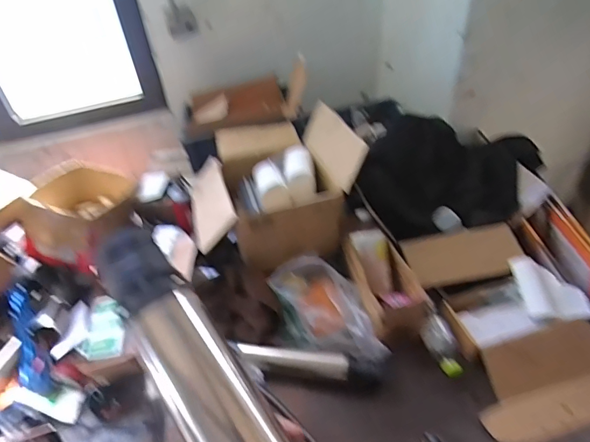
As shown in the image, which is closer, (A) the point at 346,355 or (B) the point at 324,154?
(A) the point at 346,355

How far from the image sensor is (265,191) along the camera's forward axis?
1097 mm

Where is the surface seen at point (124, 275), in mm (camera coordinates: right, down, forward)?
(-136, 43, 310)

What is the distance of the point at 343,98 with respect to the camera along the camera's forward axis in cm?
195.4

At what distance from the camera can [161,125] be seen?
5.263ft

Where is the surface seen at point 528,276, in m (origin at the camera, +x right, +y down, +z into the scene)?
(0.528, 0.125, 0.955)

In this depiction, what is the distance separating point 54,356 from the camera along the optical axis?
1011 millimetres

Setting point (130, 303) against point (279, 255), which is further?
point (279, 255)

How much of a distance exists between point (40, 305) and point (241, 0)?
1209mm

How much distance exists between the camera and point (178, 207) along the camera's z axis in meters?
1.23

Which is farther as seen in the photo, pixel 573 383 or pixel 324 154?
pixel 324 154

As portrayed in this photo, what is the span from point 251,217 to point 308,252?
6.73 inches

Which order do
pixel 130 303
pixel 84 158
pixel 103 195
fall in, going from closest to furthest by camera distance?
pixel 130 303
pixel 103 195
pixel 84 158

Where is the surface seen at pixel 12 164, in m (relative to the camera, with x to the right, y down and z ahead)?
(-1.100, -0.221, 1.483)

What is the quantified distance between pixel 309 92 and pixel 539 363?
1.55 m

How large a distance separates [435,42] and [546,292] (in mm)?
915

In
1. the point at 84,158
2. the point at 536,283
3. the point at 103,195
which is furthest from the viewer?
the point at 84,158

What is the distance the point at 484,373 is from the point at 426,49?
3.670ft

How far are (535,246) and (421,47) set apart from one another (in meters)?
0.84

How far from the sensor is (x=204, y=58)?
1490 mm

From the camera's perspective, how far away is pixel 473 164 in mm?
1132

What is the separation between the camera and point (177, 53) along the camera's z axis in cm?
146.4

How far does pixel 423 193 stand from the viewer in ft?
3.58
